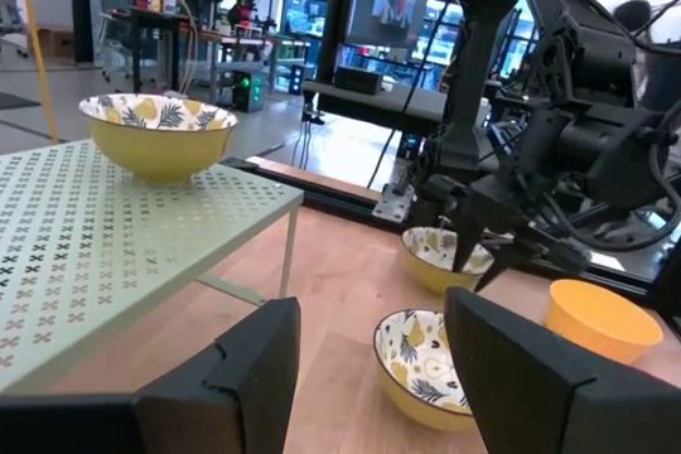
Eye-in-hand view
| planar gripper move to the whitish leaf-patterned mini bowl at column 410, row 341 (cm) | right 6.3, down 17.0 |
| forward TCP travel left to the whitish leaf-patterned mini bowl at column 410, row 341 (cm) | 22.7 |
